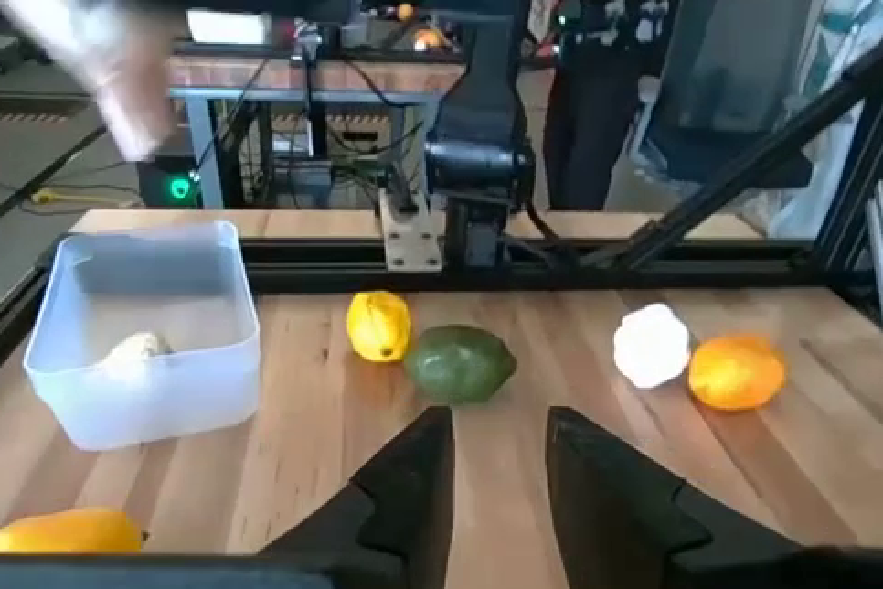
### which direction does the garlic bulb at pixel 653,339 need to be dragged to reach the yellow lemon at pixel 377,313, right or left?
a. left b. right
a

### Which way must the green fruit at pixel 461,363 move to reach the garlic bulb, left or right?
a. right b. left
a

